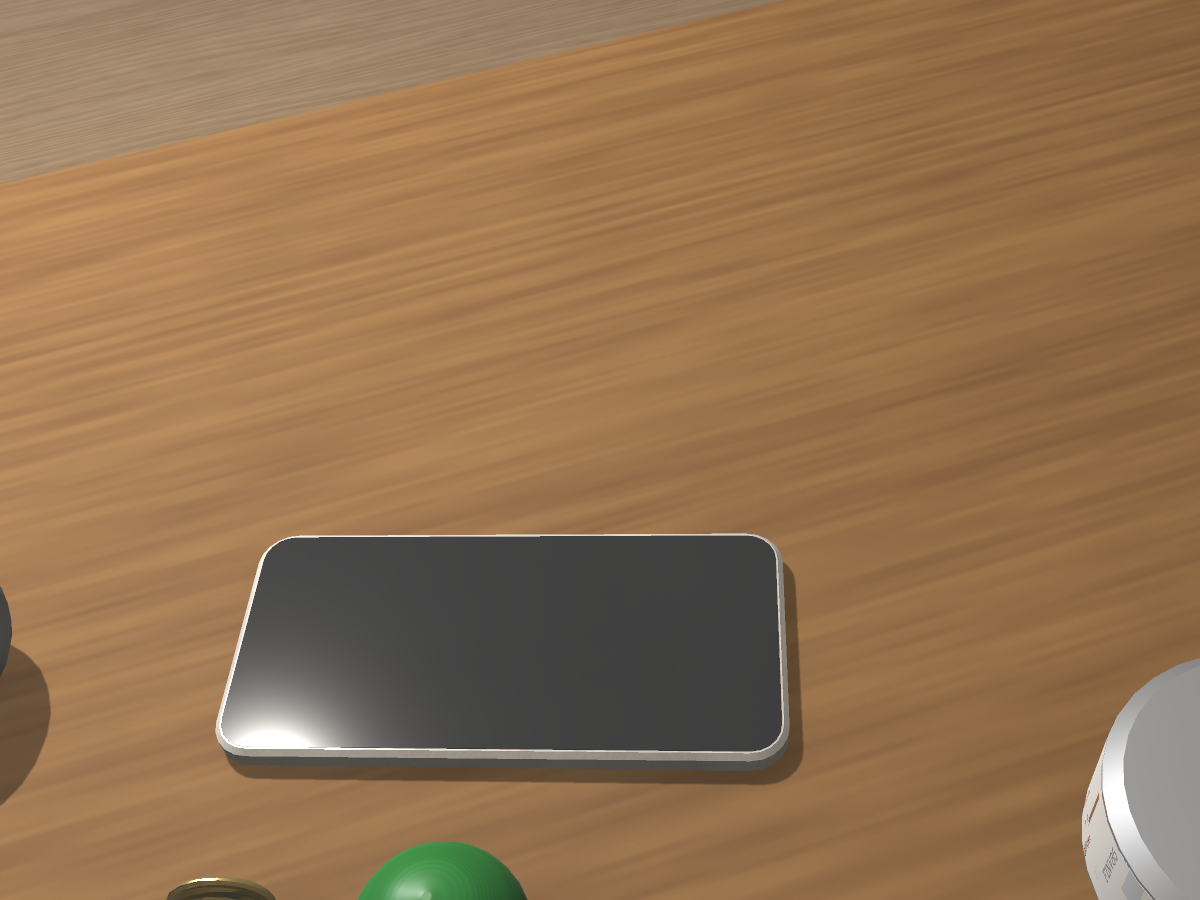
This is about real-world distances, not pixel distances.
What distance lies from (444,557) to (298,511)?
58mm

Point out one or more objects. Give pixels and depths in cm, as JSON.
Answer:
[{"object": "phone", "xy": [512, 653], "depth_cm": 39.4}]

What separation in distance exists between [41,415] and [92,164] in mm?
145

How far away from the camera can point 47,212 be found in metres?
0.561

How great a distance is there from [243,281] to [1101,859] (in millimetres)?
354

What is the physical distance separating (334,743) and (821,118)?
12.79 inches

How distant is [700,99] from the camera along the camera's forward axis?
580 millimetres

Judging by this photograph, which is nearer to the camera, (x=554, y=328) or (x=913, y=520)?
(x=913, y=520)

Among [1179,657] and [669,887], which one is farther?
[1179,657]

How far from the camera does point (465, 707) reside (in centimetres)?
38.3

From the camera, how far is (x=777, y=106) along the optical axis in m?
0.572

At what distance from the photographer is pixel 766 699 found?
0.378 m

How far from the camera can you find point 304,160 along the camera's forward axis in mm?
572

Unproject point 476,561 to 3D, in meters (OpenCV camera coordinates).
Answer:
(-0.037, 0.033, 0.417)

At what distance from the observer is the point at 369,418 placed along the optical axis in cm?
47.1

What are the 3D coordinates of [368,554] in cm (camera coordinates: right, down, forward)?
(-7.0, 3.1, 42.2)

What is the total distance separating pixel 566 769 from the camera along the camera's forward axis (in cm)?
37.8

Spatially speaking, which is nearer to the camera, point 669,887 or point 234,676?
point 669,887
